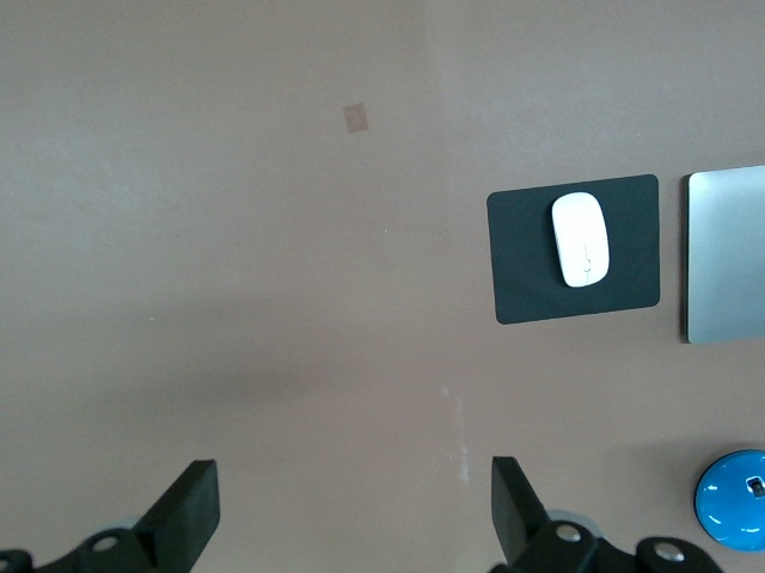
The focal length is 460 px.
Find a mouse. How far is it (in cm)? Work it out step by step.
Location: (577, 214)
Edge pixels: (574, 192), (589, 284)
Apparent size = sqrt((589 - 574)**2 + (284 - 192)**2) = 93 px
True size ~ 11.1 cm
Distance from the camera = focal length * true size / apparent size = 460 * 11.1 / 93 = 54.9 cm
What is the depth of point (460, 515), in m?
0.628
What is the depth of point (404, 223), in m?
0.550
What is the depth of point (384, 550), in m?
0.637
